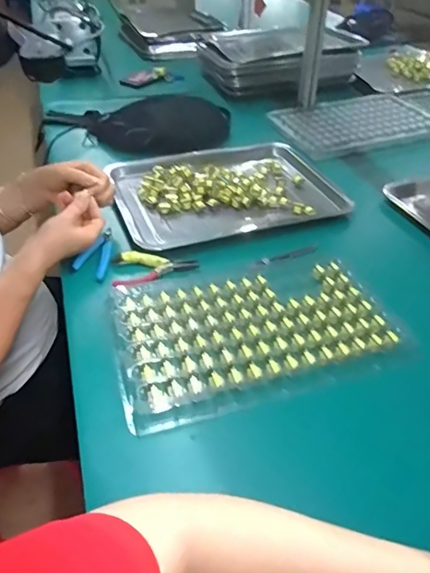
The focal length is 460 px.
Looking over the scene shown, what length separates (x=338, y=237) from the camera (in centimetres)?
71.9

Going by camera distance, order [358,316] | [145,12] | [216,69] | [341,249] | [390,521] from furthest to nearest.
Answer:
[145,12] > [216,69] > [341,249] > [358,316] > [390,521]

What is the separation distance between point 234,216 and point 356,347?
1.086ft

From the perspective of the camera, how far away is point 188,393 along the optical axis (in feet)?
1.610

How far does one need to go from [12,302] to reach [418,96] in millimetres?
1030

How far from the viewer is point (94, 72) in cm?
124.8

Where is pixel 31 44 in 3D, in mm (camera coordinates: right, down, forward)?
(-202, -266, 525)

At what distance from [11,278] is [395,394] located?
0.482 metres

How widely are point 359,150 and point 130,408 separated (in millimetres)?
730

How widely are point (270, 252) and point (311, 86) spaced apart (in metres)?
0.561

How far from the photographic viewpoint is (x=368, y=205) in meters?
0.802

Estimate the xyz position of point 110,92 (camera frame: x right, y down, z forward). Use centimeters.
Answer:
(-26.5, -49.4, 120.5)

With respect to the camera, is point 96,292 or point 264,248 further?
point 264,248

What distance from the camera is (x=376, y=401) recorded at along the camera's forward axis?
517mm

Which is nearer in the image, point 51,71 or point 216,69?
point 51,71

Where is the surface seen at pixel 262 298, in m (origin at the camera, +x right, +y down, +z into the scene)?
(0.061, 0.017, 0.602)

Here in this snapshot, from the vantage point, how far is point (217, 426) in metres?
0.485

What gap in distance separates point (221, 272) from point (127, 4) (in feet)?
4.707

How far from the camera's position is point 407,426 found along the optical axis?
1.663ft

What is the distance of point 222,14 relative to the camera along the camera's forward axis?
1.696m

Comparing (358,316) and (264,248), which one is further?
(264,248)

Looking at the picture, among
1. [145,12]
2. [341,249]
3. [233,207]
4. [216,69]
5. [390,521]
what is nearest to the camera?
[390,521]

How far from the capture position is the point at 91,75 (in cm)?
124.3
